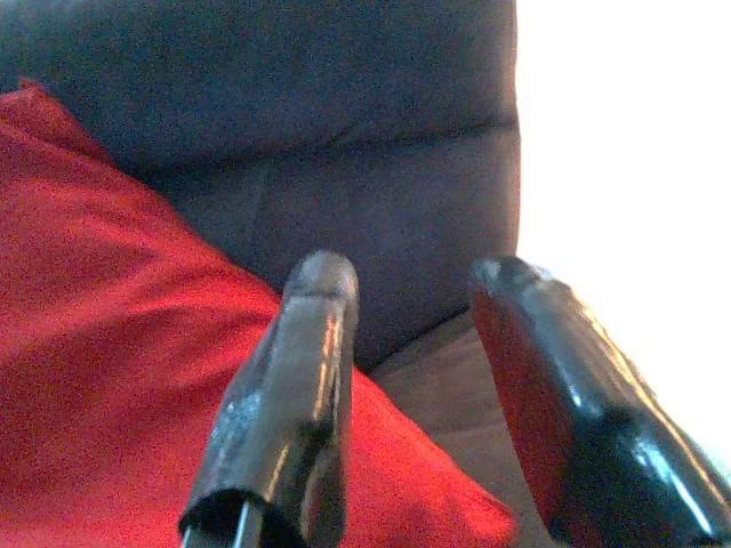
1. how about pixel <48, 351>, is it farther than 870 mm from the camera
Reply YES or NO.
NO
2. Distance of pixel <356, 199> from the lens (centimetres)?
47.1 cm
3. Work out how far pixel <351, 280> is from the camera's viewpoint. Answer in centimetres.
8.5 cm
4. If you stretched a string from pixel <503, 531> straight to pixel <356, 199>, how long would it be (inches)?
12.4 in
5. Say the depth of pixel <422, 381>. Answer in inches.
17.3 in
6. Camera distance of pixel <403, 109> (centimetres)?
45.0 cm
